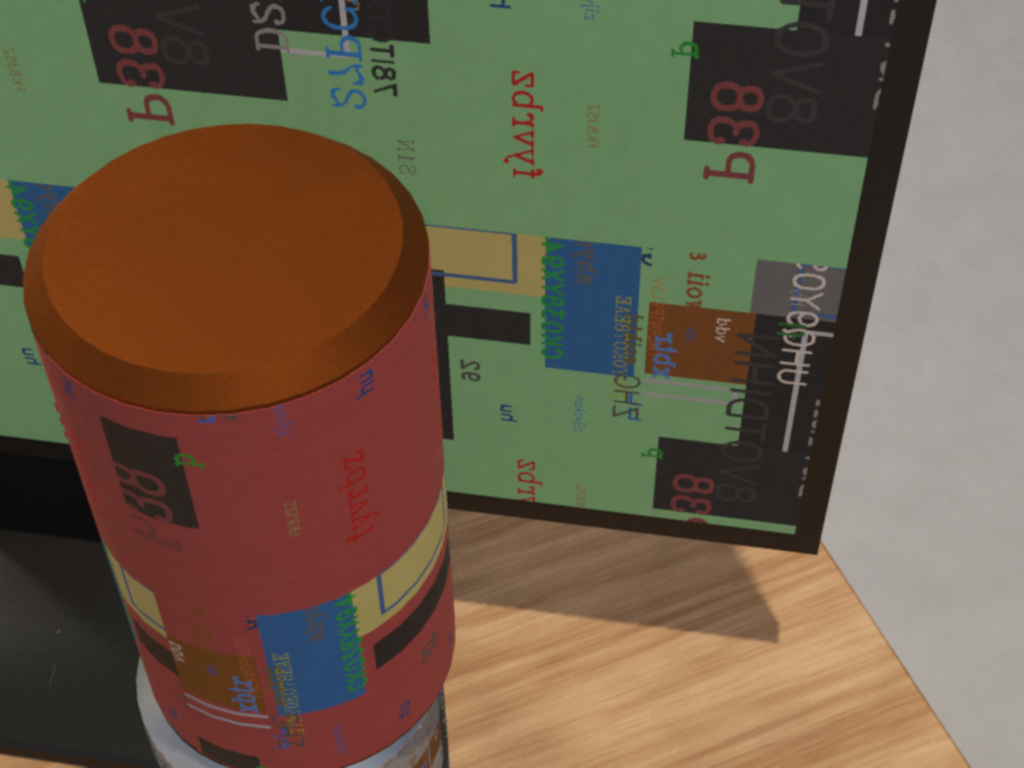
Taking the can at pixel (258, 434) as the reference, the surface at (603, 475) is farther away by 29.9 cm.
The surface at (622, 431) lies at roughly 53.6 cm from the camera.
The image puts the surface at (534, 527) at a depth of 66.9 cm.
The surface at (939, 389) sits 186.4 cm from the camera.
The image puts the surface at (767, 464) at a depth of 53.7 cm.
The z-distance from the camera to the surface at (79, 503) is 63.7 cm.
